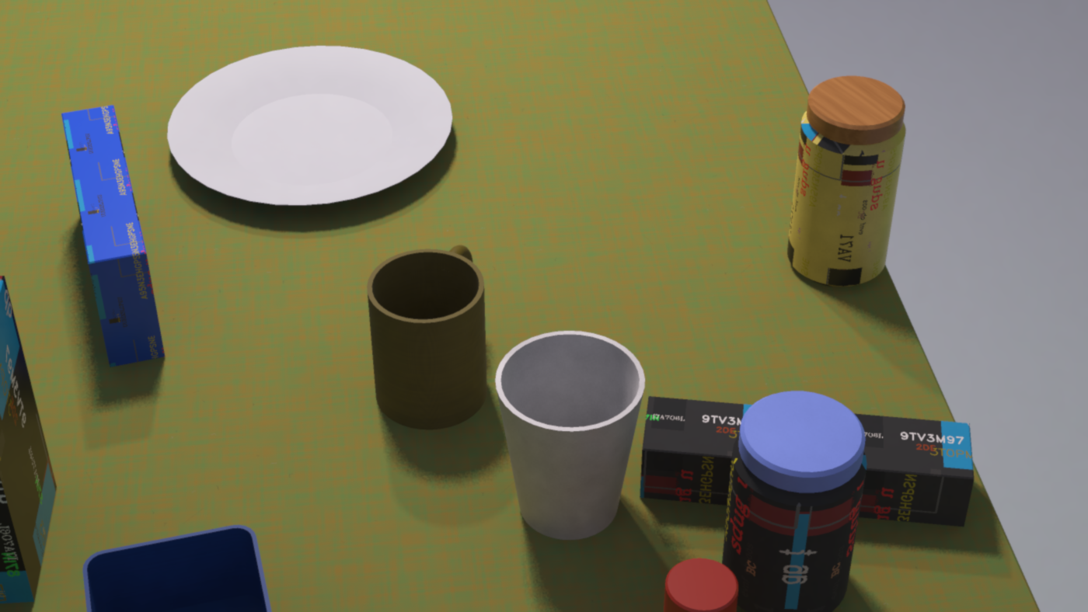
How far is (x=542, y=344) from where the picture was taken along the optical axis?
101.8cm

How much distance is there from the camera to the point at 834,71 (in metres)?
2.81

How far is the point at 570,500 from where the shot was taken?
1.00m

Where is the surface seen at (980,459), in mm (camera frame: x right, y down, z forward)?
(522, 183, 2146)

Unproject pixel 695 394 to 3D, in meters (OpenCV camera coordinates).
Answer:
(0.095, 0.055, 1.125)

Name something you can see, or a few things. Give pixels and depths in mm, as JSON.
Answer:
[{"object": "box", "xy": [113, 237], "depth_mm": 1108}, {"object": "plate", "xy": [309, 125], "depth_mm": 1347}]

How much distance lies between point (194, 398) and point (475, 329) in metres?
0.19

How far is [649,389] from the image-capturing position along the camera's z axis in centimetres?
112.8

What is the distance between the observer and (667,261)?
4.028ft

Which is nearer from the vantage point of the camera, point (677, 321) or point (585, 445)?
point (585, 445)

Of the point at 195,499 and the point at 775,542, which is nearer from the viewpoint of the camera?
the point at 775,542

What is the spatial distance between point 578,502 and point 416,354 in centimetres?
13.7

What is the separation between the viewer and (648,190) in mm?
1291

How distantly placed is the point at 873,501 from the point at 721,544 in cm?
9.2

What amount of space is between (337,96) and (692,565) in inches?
23.40

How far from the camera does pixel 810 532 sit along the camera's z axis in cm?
92.8

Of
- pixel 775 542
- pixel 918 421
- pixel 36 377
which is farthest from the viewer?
pixel 36 377

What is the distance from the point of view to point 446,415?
1.09m
